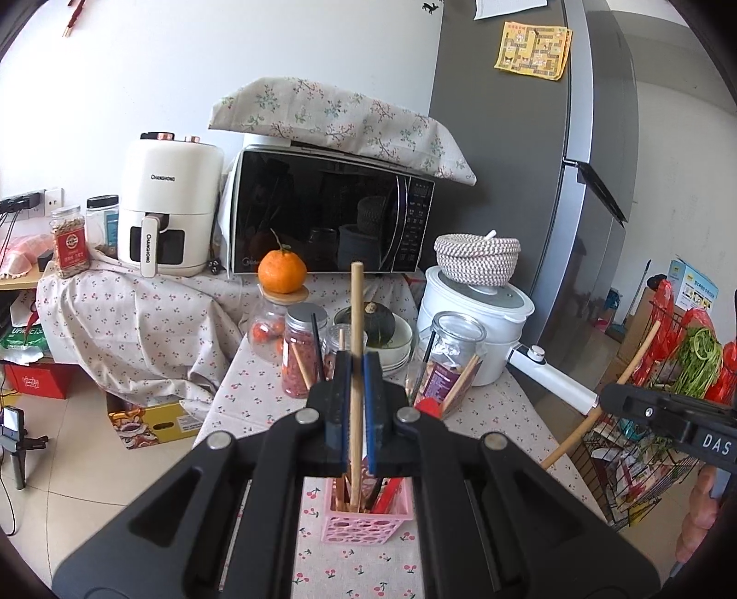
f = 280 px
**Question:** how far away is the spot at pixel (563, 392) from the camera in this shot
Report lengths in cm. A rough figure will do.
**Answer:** Looks like 37cm.

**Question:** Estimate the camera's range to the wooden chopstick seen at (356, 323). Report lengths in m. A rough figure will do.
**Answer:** About 0.14m from the camera.

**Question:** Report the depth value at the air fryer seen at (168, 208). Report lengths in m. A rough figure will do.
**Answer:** It's roughly 0.45m from the lens.

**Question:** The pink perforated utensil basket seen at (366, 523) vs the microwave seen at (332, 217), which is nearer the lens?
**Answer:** Should be the pink perforated utensil basket.

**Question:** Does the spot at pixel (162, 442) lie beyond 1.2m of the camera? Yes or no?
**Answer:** No

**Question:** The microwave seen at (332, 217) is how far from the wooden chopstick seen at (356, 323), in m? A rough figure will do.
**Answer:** 0.46m or so.

